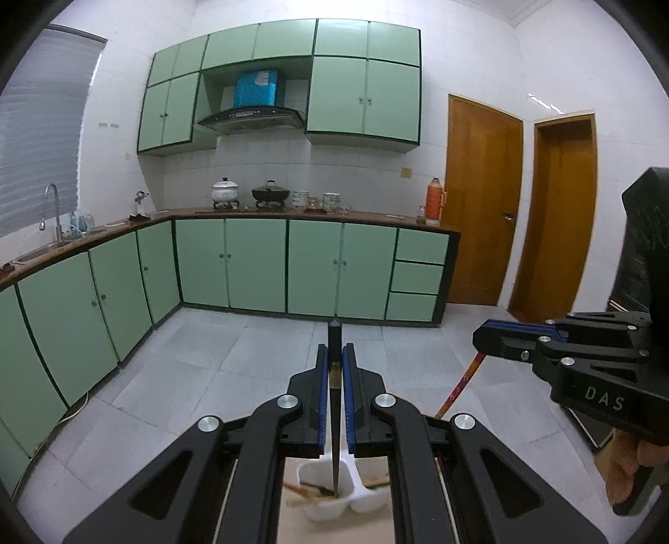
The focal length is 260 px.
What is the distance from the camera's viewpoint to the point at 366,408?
80mm

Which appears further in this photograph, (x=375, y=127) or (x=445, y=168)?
(x=445, y=168)

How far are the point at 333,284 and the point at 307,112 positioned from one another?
1.233 meters

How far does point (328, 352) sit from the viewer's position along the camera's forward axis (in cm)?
11.7

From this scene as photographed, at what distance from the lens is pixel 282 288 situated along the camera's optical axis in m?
1.836

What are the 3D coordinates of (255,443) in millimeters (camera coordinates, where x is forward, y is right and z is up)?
(62, -23, -47)

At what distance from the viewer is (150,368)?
1185 mm

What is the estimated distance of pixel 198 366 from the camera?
1298mm

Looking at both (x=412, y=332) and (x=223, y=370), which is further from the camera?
(x=412, y=332)

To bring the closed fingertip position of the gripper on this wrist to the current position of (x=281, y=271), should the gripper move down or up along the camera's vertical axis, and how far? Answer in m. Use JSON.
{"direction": "up", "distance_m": 0.123}

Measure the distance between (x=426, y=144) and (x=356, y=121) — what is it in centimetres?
77.1

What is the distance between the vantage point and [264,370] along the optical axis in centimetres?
136.8

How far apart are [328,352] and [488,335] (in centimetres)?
9.8

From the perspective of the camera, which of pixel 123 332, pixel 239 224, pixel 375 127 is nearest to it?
pixel 123 332

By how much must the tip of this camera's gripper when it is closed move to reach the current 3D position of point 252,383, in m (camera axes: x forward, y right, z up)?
(1.113, -0.434, -0.495)

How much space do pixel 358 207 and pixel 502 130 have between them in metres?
1.663

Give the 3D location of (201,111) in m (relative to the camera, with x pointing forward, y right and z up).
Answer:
(1.535, -1.081, 1.407)

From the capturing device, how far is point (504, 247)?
7.058 feet

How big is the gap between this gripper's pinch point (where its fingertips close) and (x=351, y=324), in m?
1.808

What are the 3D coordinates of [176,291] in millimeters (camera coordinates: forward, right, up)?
(1816, -1293, -59)

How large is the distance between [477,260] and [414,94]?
1.629m

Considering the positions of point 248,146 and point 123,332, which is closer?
point 123,332

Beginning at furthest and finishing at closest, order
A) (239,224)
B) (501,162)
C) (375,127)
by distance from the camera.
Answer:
(501,162) → (239,224) → (375,127)

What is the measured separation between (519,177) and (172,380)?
323.2cm

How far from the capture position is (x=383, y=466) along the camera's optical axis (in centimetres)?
30.8

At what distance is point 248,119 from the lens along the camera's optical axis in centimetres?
149.6

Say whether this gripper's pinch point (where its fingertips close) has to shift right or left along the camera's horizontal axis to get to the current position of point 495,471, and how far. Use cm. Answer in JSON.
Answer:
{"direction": "right", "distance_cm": 4.8}
